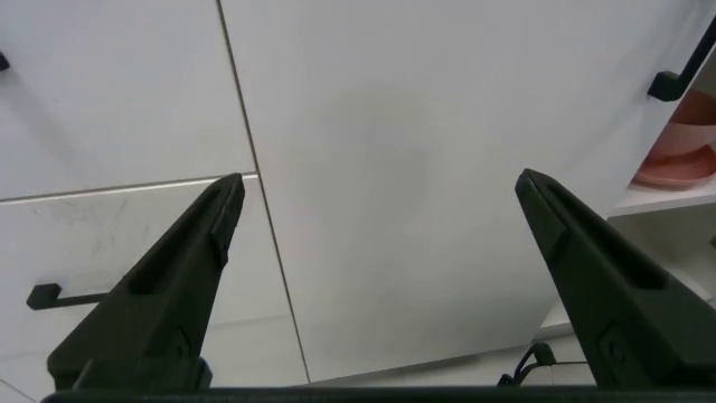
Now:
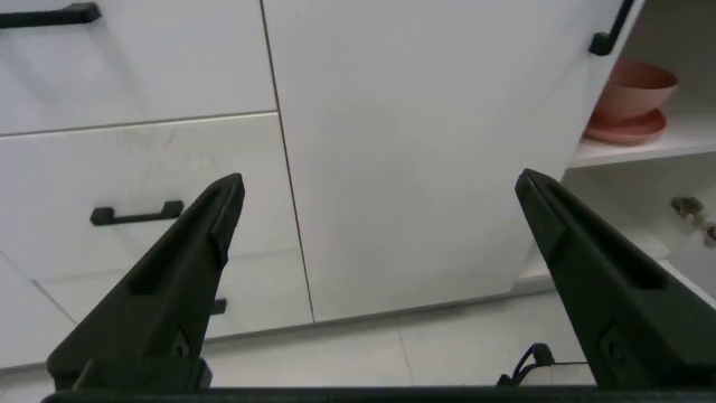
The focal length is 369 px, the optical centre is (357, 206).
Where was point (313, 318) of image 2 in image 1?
[308, 376]
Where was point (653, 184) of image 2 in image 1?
[690, 217]
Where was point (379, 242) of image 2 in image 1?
[384, 305]
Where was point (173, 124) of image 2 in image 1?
[124, 193]
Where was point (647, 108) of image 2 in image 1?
[697, 145]
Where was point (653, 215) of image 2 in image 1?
[689, 252]
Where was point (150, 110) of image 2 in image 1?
[91, 177]
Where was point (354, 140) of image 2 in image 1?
[354, 203]
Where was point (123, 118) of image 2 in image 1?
[57, 187]
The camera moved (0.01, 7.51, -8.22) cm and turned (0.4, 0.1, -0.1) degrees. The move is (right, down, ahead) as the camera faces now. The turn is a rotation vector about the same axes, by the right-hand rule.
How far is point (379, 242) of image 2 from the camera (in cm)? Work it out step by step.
In image 1: (384, 305)
Lens distortion: small
Corrected for the turn = (384, 305) rotated by (-0.4, -0.1, 0.1) degrees = (383, 308)
Shift in y = 308 - 242 = 66 px
Pixels from centre = 308 - 206 = 102 px
Depth = (focal length * move down - pixels from centre * move ahead) / shift = (369 * 7.51 - 102 * (-8.22)) / 66 = (2771.19 - (-838.44)) / 66 = 3609.63 / 66 = 54.7 cm
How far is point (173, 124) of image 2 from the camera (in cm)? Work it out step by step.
In image 1: (124, 193)
Lens distortion: small
Corrected for the turn = (124, 193) rotated by (-0.4, -0.1, 0.1) degrees = (123, 195)
Shift in y = 195 - 124 = 71 px
Pixels from centre = 195 - 206 = -11 px
Depth = (focal length * move down - pixels from centre * move ahead) / shift = (369 * 7.51 - (-11) * (-8.22)) / 71 = (2771.19 - 90.42) / 71 = 2680.77 / 71 = 37.8 cm
